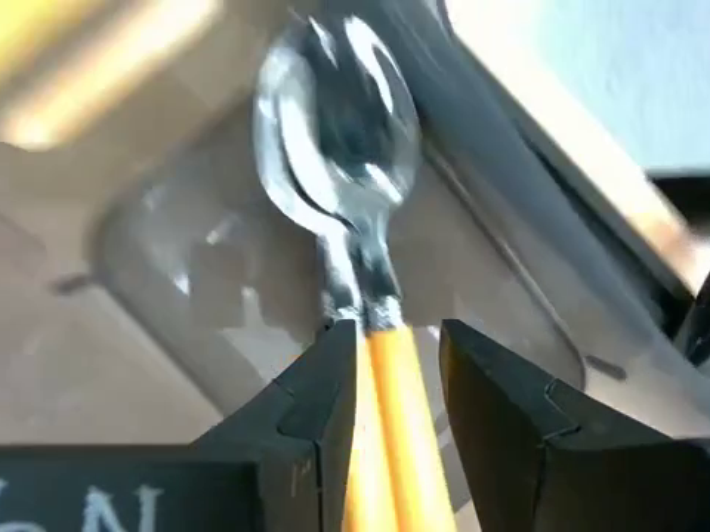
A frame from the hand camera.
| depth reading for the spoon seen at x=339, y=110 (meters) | 0.139 |
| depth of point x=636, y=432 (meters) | 0.061 |
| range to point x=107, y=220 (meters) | 0.166 |
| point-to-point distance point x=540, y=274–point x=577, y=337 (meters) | 0.030 |
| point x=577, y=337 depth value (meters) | 0.186 |
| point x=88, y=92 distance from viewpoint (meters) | 0.160 |
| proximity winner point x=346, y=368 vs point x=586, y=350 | point x=346, y=368 |
